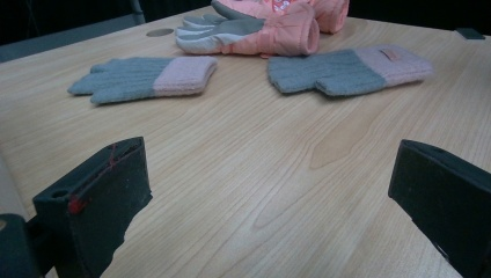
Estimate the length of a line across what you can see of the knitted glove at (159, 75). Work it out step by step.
True size ≈ 15.8 cm
Edges: (74, 84), (213, 70)
Apparent size = √((213 − 74)² + (84 − 70)²) = 140 px
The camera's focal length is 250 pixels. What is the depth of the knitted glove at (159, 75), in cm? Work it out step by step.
Depth = focal length × true size ÷ apparent size = 250 × 15.8 ÷ 140 = 28.2 cm
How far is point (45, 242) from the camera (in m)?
0.055
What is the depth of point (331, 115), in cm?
22.1
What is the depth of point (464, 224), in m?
0.063
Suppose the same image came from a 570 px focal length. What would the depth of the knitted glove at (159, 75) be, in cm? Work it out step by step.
Depth = focal length × true size ÷ apparent size = 570 × 15.8 ÷ 140 = 64.3 cm
